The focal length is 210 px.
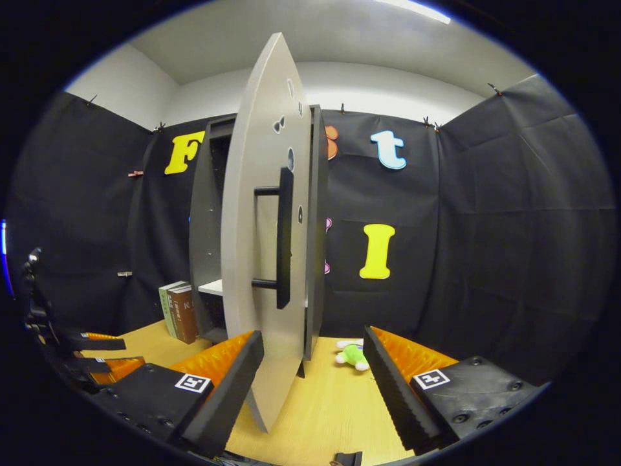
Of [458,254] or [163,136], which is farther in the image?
[163,136]

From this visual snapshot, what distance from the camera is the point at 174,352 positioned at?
0.53 m

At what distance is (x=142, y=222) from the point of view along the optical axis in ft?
3.07

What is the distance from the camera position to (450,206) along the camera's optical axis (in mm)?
883

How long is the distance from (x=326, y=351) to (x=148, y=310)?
107.5 cm

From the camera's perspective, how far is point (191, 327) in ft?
2.10

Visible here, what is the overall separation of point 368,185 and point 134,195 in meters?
1.36

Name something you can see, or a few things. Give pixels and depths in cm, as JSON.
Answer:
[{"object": "cabinet door", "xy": [257, 258], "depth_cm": 19.7}]

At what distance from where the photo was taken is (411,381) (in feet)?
0.22

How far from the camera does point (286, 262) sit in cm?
19.1

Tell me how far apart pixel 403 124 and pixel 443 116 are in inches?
15.63

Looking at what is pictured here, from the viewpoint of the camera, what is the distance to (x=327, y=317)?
996mm

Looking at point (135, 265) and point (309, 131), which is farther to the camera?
point (135, 265)

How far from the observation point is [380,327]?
99.6cm

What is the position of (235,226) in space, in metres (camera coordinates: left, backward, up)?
(0.059, -0.157, 0.006)

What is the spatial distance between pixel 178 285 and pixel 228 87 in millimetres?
1588

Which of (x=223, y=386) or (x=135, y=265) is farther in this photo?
(x=135, y=265)

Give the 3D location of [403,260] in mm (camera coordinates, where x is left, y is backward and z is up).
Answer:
(-477, -982, -158)
